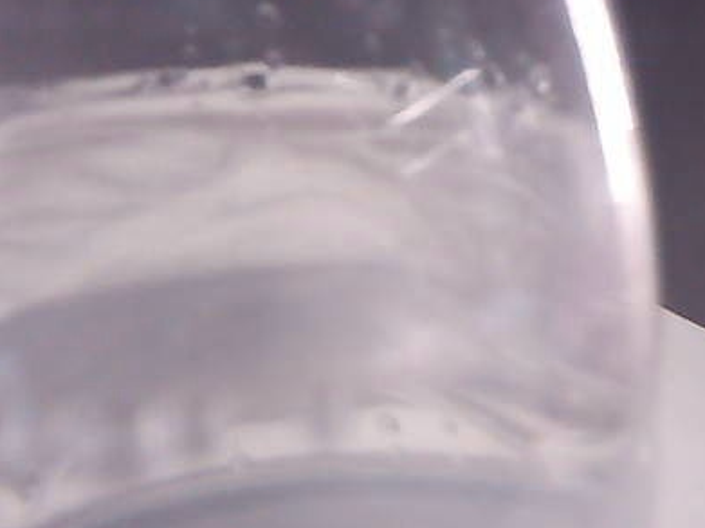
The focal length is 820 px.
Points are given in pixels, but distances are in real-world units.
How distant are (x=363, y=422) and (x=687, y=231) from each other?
5.531 ft

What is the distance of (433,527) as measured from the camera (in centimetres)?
26.1

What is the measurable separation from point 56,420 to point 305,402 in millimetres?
81

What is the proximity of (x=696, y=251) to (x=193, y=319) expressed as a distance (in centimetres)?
176.2

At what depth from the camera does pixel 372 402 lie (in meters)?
0.30

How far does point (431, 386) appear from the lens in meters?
0.31

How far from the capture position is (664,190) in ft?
5.62

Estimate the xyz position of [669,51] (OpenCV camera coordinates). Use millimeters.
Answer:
(612, -412, 1563)

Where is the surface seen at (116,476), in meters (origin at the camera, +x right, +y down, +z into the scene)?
(-0.076, 0.069, 0.273)

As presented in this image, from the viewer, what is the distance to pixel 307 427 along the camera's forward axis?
29.2 cm

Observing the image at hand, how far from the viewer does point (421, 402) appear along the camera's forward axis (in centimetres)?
30.1

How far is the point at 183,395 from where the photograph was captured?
11.45 inches

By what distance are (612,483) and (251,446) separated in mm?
129

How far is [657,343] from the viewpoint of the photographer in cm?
37.7

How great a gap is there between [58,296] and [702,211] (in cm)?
174.5

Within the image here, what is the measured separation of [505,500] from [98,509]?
13.2 cm

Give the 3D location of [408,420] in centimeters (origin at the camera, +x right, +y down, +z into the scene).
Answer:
(2.0, 5.7, 29.6)

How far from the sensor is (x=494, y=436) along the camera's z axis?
0.963 feet
